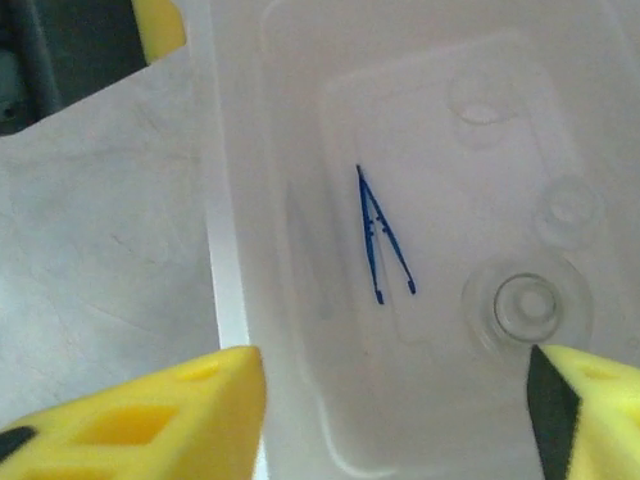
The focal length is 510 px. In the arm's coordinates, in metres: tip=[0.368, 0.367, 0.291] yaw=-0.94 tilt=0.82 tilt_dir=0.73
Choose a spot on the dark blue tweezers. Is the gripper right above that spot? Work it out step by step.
Dark blue tweezers: pixel (367, 199)
Going straight down, the gripper lands at: (439, 370)
Gap right in the image ≈ -0.050 m
Gap up in the image ≈ 0.126 m
Image right, in the arm's axes = (cos(yaw), sin(yaw)) = (cos(-0.94), sin(-0.94)) = (0.590, -0.808)
Image up, in the arm's axes = (-sin(yaw), cos(yaw)) = (0.808, 0.590)
Move = gap right * image right + gap up * image up = -0.050 * (0.590, -0.808) + 0.126 * (0.808, 0.590) = (0.072, 0.115) m
Target = tip + move = (0.368, 0.367) + (0.072, 0.115) = (0.440, 0.482) m
Distance to move = sqrt(0.072^2 + 0.115^2) = 0.136 m
Lined up (within 0.02 m)? 0.136 >= 0.02, so no
